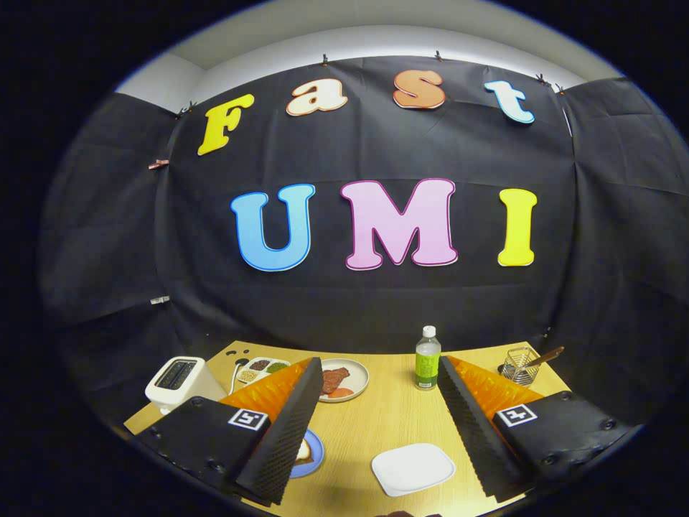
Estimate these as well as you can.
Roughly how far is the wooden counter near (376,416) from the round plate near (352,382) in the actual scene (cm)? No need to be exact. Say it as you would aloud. sixteen centimetres
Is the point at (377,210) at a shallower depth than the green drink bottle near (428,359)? no
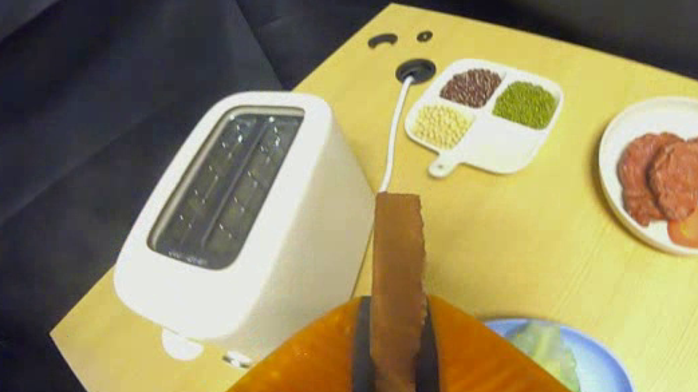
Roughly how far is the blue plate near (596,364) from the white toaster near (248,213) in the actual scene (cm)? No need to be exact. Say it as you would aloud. twenty-nine centimetres
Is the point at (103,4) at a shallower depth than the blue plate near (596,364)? no
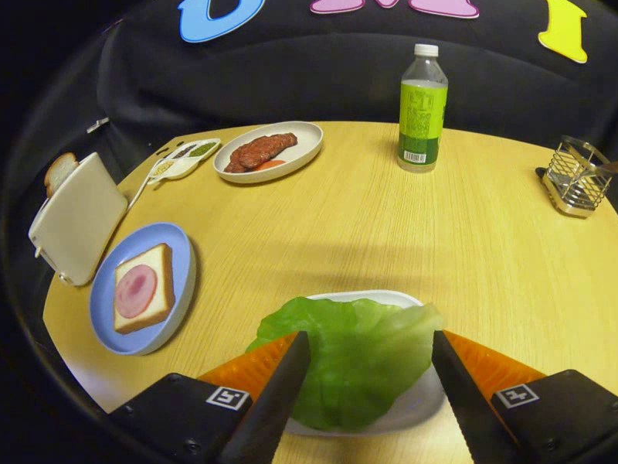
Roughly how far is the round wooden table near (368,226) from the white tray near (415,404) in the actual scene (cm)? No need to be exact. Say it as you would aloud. twenty-one centimetres
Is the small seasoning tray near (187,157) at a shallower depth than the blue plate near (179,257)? no
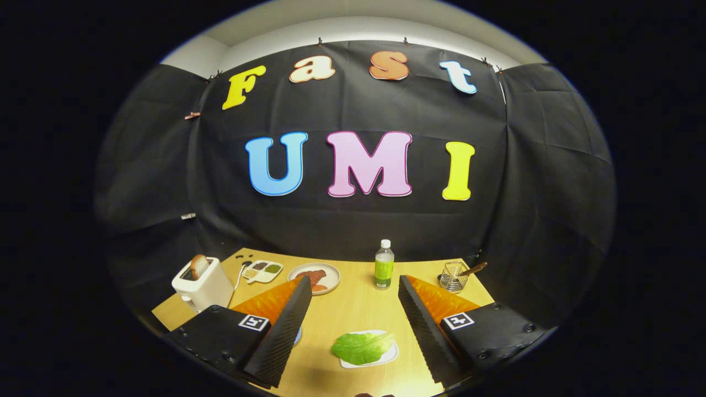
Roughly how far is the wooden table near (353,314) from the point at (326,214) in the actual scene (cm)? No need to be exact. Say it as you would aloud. fifty centimetres
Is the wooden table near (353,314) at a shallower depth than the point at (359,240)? yes
